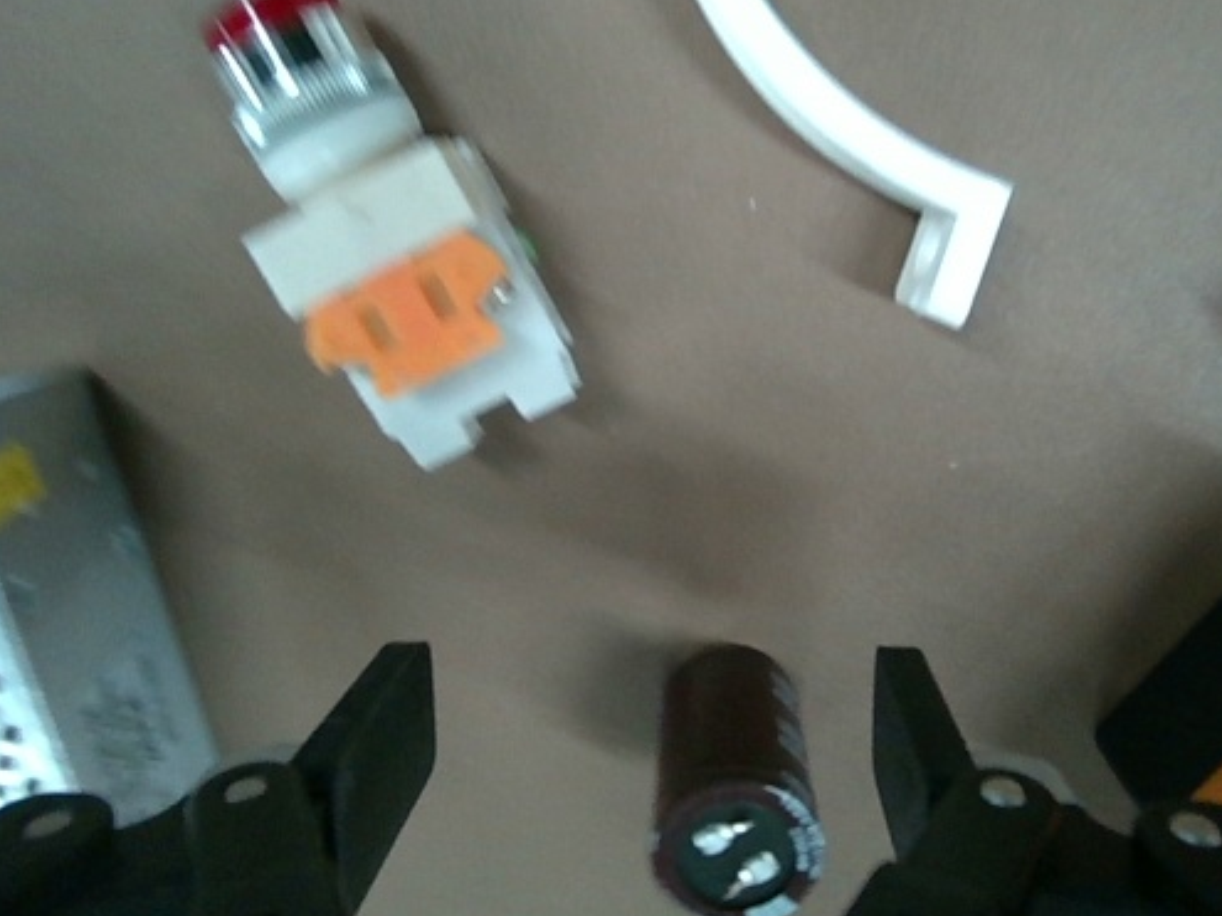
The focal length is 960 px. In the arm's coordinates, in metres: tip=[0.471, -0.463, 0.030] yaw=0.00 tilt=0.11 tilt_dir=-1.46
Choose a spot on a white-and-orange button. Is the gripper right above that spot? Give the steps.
White-and-orange button: at (388, 260)
Going straight down, the gripper lands at: (660, 617)
Gap right in the picture ≈ -0.041 m
Gap up in the picture ≈ 0.079 m
Picture right, in the arm's axes = (cos(yaw), sin(yaw)) = (cos(0.00), sin(0.00)) = (1.000, 0.000)
Picture up, in the arm's axes = (-sin(yaw), cos(yaw)) = (0.000, 1.000)
Move = gap right × picture right + gap up × picture up = -0.041 × (1.000, 0.000) + 0.079 × (0.000, 1.000) = (-0.041, 0.079) m
Target = tip + move = (0.471, -0.463) + (-0.041, 0.079) = (0.430, -0.384) m
Length of the move = √((-0.041)² + 0.079²) = 0.089 m
Lined up (within 0.02 m)? 0.089 ≥ 0.02, so no
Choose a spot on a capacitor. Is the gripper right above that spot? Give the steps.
Capacitor: at (729, 781)
Going straight down, the gripper lands at: (660, 617)
Gap right in the picture ≈ 0.013 m
Gap up in the picture ≈ -0.012 m
Picture right, in the arm's axes = (cos(yaw), sin(yaw)) = (cos(0.00), sin(0.00)) = (1.000, 0.000)
Picture up, in the arm's axes = (-sin(yaw), cos(yaw)) = (0.000, 1.000)
Move = gap right × picture right + gap up × picture up = 0.013 × (1.000, 0.000) + (-0.012) × (0.000, 1.000) = (0.013, -0.012) m
Target = tip + move = (0.471, -0.463) + (0.013, -0.012) = (0.484, -0.475) m
Length of the move = √(0.013² + (-0.012)²) = 0.018 m
Lined up (within 0.02 m)? 0.018 < 0.02, so yes
